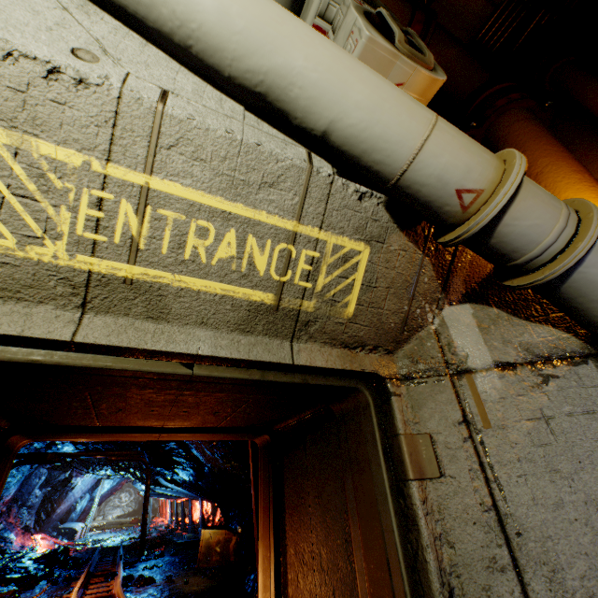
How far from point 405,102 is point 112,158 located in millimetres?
1117

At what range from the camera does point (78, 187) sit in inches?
40.6

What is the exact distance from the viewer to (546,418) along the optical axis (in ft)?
4.63

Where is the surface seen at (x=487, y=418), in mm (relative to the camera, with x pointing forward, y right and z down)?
(1459, 919, 581)

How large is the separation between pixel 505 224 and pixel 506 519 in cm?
124

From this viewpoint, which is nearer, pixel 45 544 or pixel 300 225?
pixel 300 225

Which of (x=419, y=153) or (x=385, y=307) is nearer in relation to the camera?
(x=419, y=153)

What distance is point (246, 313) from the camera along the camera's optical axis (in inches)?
52.6

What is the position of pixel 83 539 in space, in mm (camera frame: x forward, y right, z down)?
(18047, -12999, 14522)

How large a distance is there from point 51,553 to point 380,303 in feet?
56.1

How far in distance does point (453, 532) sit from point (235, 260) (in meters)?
1.48

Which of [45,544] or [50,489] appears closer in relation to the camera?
[45,544]

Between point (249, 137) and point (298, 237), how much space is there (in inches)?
17.7

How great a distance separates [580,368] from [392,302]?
0.96m

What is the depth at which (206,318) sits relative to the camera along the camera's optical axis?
1275 millimetres

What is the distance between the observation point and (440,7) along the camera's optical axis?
12.8 ft

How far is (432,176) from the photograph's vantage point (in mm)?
1214

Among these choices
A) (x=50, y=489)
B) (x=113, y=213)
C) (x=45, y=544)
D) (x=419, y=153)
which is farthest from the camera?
(x=50, y=489)

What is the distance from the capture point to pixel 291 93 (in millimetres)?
1169

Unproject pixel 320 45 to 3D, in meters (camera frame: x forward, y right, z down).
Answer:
(1.13, 0.08, -0.96)

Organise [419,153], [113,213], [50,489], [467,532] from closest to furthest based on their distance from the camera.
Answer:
[113,213] → [419,153] → [467,532] → [50,489]

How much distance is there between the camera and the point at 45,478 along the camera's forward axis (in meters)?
16.8

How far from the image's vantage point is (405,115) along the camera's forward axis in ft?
3.80
